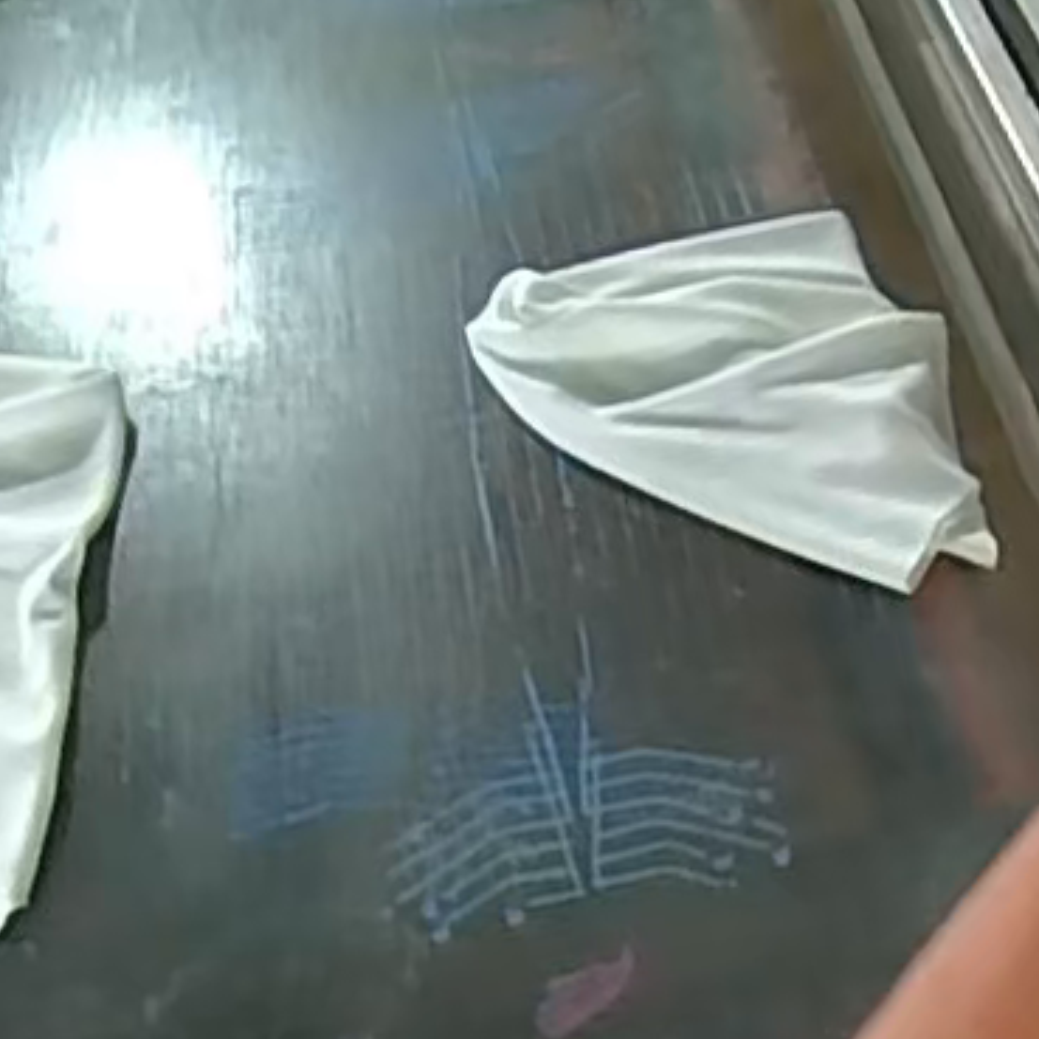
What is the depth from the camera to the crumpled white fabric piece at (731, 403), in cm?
68.2
